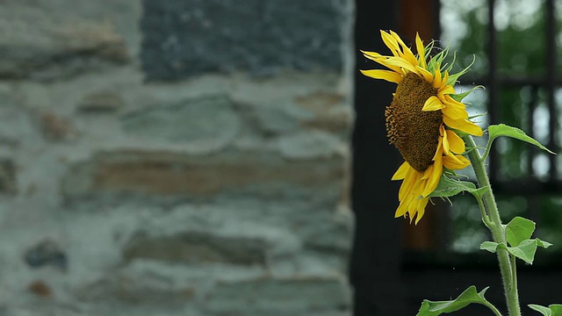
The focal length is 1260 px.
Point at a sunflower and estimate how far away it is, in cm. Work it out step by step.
Location: (422, 118)
Endpoints: (415, 36), (419, 220)
Apparent size = √((419 - 415)² + (220 - 36)²) = 184 px
Real size ≈ 19.5 cm
Depth = focal length × real size / apparent size = 1260 × 19.5 / 184 = 133.5 cm
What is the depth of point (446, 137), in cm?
130.8
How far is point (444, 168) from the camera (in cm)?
133.6
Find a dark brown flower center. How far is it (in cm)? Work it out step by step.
Location: (414, 122)
Endpoints: (409, 73), (418, 170)
Apparent size = √((418 - 409)² + (170 - 73)²) = 97 px
Real size ≈ 10.3 cm
Depth = focal length × real size / apparent size = 1260 × 10.3 / 97 = 133.8 cm
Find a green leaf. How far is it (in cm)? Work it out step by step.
Location: (513, 134)
Endpoints: (488, 127), (555, 154)
Apparent size = √((555 - 488)² + (154 - 127)²) = 72 px
Real size ≈ 7.5 cm
Depth = focal length × real size / apparent size = 1260 × 7.5 / 72 = 131.2 cm
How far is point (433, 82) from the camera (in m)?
1.34
